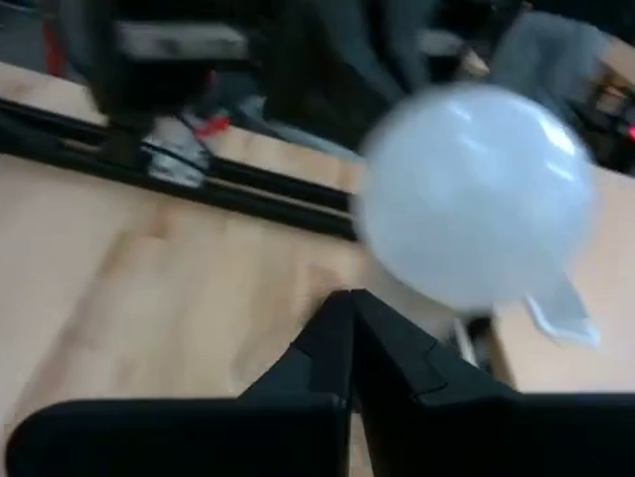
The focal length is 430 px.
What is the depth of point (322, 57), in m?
0.16
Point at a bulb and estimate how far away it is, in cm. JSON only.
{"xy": [472, 204], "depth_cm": 10.4}
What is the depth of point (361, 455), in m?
0.32
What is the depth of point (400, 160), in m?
0.11
